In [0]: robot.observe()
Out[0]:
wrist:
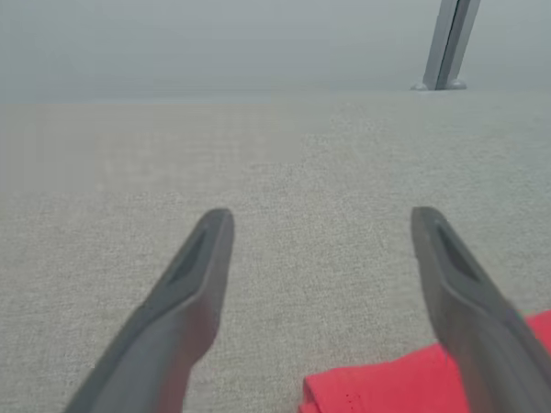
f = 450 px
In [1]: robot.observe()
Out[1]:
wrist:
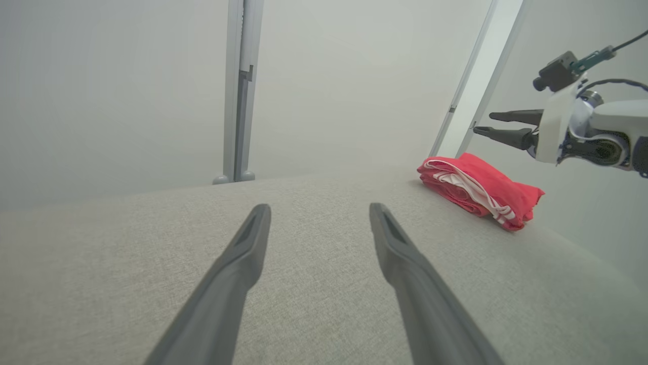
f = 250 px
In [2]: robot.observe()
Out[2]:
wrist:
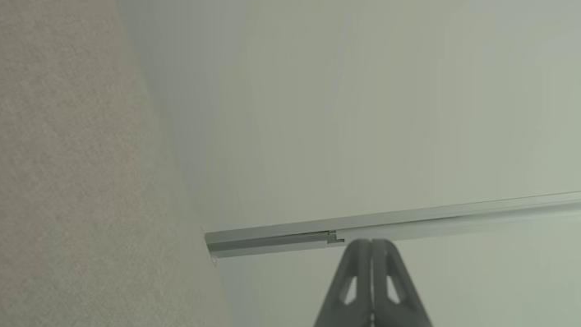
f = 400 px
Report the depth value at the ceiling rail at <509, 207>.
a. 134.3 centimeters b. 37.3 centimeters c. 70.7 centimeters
c. 70.7 centimeters
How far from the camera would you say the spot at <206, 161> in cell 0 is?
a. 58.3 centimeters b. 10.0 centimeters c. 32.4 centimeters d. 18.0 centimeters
c. 32.4 centimeters
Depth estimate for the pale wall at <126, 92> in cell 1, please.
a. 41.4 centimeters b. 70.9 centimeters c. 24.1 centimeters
a. 41.4 centimeters
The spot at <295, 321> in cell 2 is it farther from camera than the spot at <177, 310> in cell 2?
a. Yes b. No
a. Yes
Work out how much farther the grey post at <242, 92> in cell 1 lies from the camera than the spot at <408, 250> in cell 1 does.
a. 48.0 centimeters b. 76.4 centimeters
a. 48.0 centimeters
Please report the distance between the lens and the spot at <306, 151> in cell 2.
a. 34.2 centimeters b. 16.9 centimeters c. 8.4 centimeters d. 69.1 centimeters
d. 69.1 centimeters
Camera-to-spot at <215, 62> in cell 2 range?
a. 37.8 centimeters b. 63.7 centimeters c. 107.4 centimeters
b. 63.7 centimeters
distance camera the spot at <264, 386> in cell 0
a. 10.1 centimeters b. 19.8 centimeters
b. 19.8 centimeters
